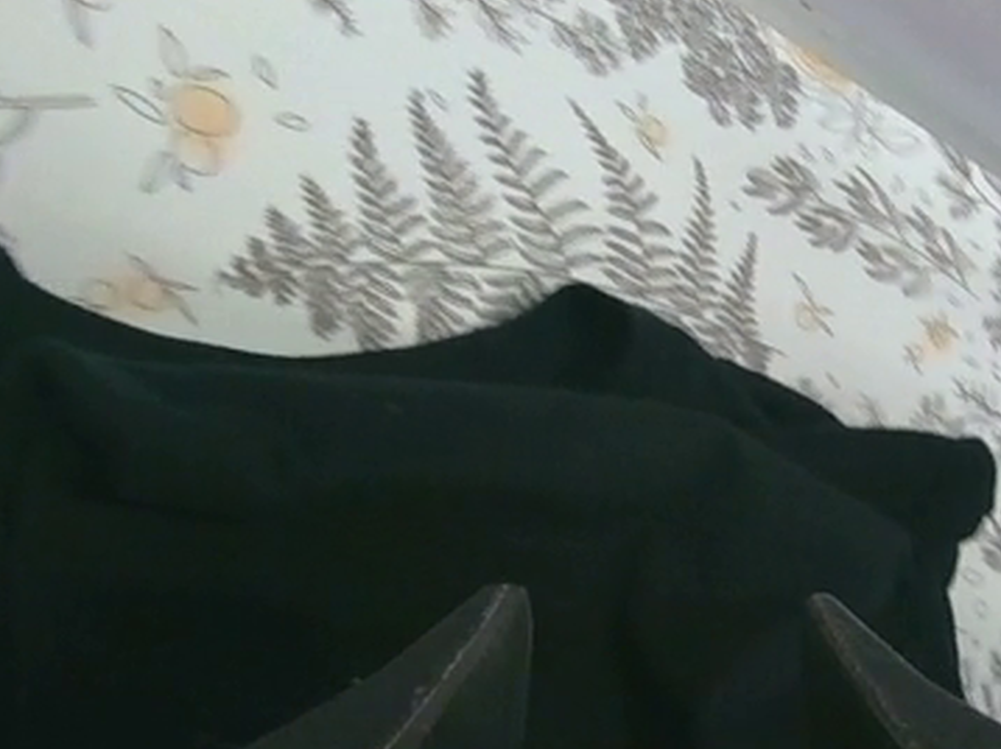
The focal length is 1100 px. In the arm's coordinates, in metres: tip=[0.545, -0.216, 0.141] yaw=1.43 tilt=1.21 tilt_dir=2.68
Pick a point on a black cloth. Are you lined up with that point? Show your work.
Black cloth: pixel (118, 543)
Where the gripper would land if it went straight down: (363, 646)
Offset right in the image ≈ -0.047 m
Offset up in the image ≈ 0.016 m
Image right, in the arm's axes = (cos(yaw), sin(yaw)) = (cos(1.43), sin(1.43)) = (0.140, 0.990)
Image up, in the arm's axes = (-sin(yaw), cos(yaw)) = (-0.990, 0.140)
Move = offset right · image right + offset up · image up = -0.047 · (0.140, 0.990) + 0.016 · (-0.990, 0.140) = (-0.022, -0.044) m
Target = tip + move = (0.545, -0.216) + (-0.022, -0.044) = (0.523, -0.260) m
Distance to move = √((-0.022)² + (-0.044)²) = 0.049 m
Lined up (within 0.02 m)? 0.049 ≥ 0.02, so no
